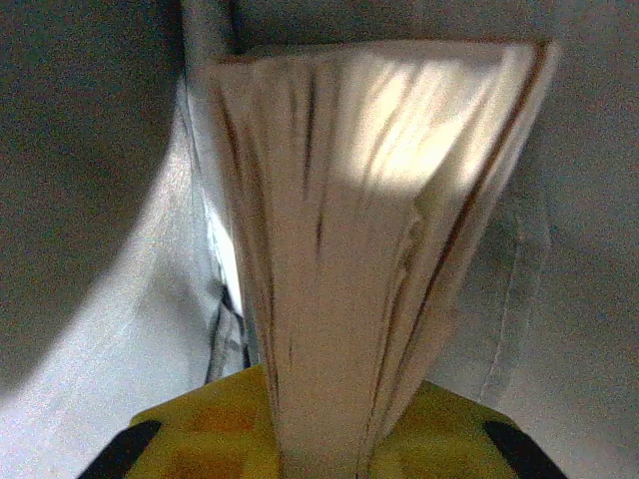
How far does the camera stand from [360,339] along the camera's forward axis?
57mm

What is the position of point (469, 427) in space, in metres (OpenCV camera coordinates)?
(0.024, 0.030, 0.062)

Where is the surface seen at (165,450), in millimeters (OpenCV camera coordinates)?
(-22, 31, 57)

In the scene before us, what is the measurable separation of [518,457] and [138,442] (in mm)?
55

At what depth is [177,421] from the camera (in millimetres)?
64

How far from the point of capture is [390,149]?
53mm

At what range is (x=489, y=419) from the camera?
0.065 meters

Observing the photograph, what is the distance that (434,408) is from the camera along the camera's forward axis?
2.72 inches

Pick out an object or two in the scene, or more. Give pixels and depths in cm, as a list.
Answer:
- book [369,221]: 5.4 cm

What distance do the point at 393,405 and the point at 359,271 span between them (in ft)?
0.079

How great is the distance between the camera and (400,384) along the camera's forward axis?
62 mm

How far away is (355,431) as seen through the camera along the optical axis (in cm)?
6.0

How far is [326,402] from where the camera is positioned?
5.9 centimetres

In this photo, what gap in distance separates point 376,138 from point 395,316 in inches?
1.05

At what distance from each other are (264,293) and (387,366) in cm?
2.2
